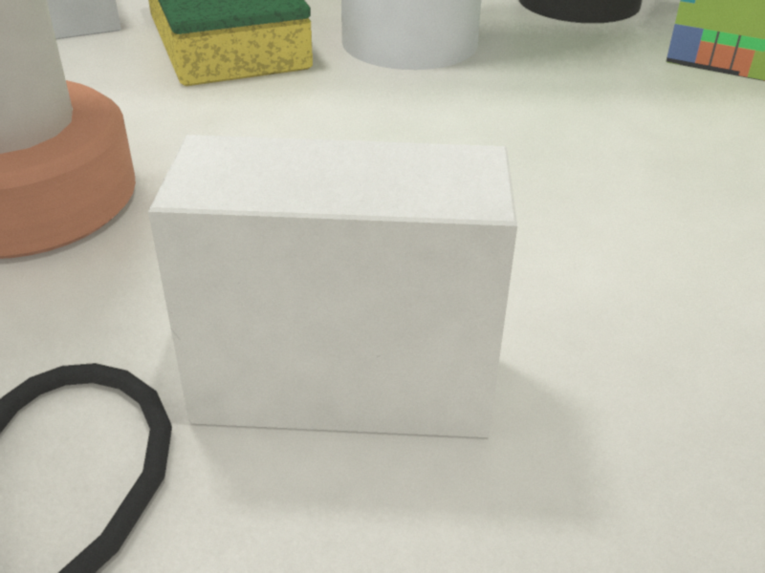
Query: does point (450, 336) exceed 11 inches in distance from the camera
Result: No.
Query: what is distance of point (173, 43) to the camera
(Unit: inches) Answer in a sentence.
Result: That's 16.0 inches.
Query: Which is the more distant of point (81, 10) and point (189, 560)? Tell me briefly.
Result: Probably point (81, 10).
Query: Say the depth of point (671, 7). (Unit: inches) Tell me briefly.
Result: About 20.3 inches.
Query: Need the closer of point (166, 61) and point (45, 84) to the camera. Answer in a sentence.
Result: Point (45, 84) is closest.
Query: What's the length of the vector from point (166, 61) to point (671, 7), in inches? Tell me briefly.
Result: Around 12.1 inches, point to point.
